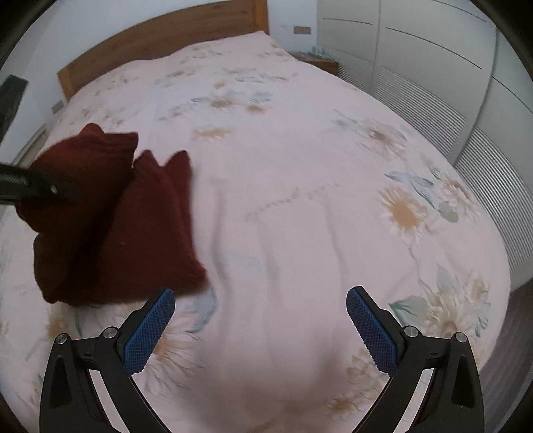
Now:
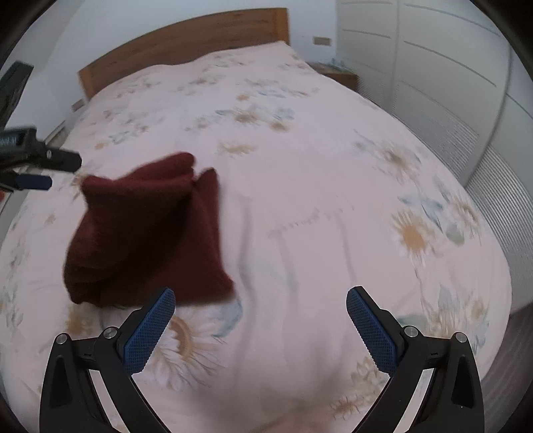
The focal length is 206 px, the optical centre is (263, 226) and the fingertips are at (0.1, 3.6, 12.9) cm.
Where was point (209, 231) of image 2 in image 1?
[180, 216]
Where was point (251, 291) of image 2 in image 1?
[226, 280]
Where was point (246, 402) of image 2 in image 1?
[230, 406]
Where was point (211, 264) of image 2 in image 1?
[182, 252]
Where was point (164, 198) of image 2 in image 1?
[132, 183]
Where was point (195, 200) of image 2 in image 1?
[165, 184]
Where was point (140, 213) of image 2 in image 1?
[103, 200]
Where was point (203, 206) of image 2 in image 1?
[173, 190]
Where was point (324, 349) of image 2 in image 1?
[313, 343]
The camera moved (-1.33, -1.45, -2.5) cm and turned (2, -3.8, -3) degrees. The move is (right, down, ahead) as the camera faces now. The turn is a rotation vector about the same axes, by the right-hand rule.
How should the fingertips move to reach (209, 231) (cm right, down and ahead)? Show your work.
Same point in image 1: (180, 216)
Lens distortion: too large to triangulate
Depth ≈ 25.8 cm
Right of the camera = (x − centre x) × depth / focal length = (209 − 263) × 25.8 / 206 = -6.8 cm
Down from the camera = (y − centre y) × depth / focal length = (231 − 226) × 25.8 / 206 = 0.6 cm
From the fingertips = (right, down, depth) − fingertips = (-6.8, 0.6, 25.8) − (0.1, 3.6, 12.9) = (-6.9, -3.0, 12.9) cm
Is that point where the fingertips would close? no
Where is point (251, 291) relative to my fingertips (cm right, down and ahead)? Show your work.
Same point in image 1: (226, 280)
Lens distortion: small
Without the rotation = (226, 280) rotated by (-2, 3.8, 3) degrees = (237, 286)
Disparity in x = 237 − 251 = -14 px
Pixels from centre = 237 − 263 = -26 px
Depth = (focal length × move right − pixels from centre × move ahead) / disparity = (206 × (-1.33) − (-26) × (-2.5)) / (-14) = (-273.98 − 65) / (-14) = -338.98 / (-14) = 24.2 cm
Right of the camera ≈ -1.4 cm
Down from the camera ≈ 7.9 cm
From the fingertips = (right, down, depth) − fingertips = (-1.4, 7.9, 24.2) − (0.1, 3.6, 12.9) = (-1.5, 4.3, 11.3) cm
Is that point where the fingertips would close? no
